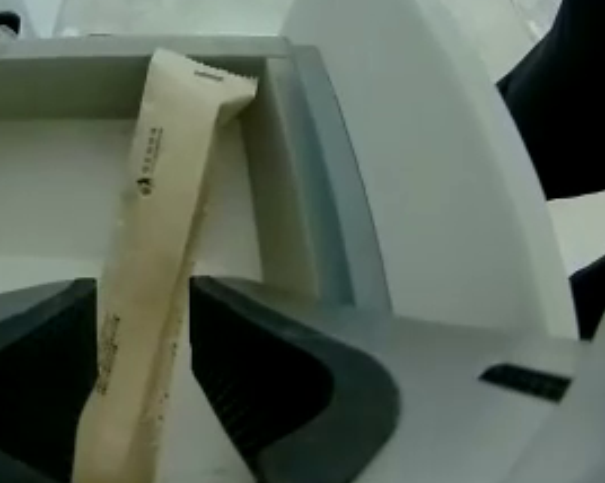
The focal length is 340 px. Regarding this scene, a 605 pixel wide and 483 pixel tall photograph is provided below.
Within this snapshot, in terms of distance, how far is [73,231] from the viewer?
0.482 ft

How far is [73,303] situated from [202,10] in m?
0.990

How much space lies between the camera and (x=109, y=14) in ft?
2.197

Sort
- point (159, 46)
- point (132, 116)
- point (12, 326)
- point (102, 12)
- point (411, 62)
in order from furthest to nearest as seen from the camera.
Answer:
point (102, 12) → point (132, 116) → point (159, 46) → point (411, 62) → point (12, 326)

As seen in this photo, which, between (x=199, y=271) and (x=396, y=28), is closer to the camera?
(x=396, y=28)

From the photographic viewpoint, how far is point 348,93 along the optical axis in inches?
5.19

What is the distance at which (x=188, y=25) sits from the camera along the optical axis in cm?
76.2

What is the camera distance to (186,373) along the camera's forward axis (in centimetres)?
16.9

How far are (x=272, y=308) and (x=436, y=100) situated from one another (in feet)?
0.234

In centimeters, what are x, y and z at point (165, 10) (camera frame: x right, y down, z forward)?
(-33.8, -63.4, 74.4)

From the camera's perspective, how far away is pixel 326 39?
136 mm

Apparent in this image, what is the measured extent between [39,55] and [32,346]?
12.6 centimetres

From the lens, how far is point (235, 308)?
3.57 inches

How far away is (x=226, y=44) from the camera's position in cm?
14.3

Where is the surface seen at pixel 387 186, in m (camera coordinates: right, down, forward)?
(0.029, -0.017, 0.123)

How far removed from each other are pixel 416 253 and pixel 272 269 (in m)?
0.080

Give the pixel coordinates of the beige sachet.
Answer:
(168, 195)
